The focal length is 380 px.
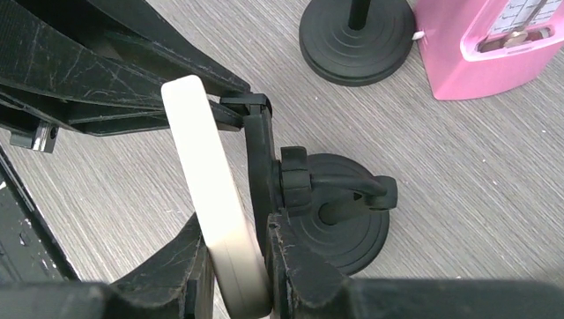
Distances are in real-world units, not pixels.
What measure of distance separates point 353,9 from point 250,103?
219 mm

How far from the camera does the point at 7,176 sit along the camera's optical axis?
0.408m

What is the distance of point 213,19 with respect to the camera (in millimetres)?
419

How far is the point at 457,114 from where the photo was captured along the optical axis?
372 mm

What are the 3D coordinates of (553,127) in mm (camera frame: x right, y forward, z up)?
(244, 362, 29)

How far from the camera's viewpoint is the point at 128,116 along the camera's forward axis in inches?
6.54

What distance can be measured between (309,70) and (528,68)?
190mm

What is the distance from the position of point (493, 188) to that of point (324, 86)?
0.592 ft

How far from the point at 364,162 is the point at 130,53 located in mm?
263

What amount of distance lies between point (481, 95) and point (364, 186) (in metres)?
0.222

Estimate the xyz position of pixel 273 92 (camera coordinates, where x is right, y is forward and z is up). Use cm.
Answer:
(-0.9, 39.5, 6.9)

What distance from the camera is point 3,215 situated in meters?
0.394

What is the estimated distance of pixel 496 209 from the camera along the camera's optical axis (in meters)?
0.351

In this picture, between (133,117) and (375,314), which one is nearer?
(375,314)

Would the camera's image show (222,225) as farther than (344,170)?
No

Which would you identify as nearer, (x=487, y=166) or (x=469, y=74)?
(x=469, y=74)

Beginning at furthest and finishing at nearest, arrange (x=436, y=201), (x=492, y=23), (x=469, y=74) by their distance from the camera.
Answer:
(x=436, y=201), (x=469, y=74), (x=492, y=23)

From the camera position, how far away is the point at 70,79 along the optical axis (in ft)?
0.399

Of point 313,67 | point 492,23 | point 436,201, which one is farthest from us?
point 313,67

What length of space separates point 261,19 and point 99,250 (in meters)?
0.298

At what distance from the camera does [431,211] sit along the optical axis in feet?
1.166

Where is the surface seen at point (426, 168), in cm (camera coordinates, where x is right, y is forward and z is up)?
(13.3, 36.4, -0.9)

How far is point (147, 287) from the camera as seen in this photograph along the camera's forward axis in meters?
0.071
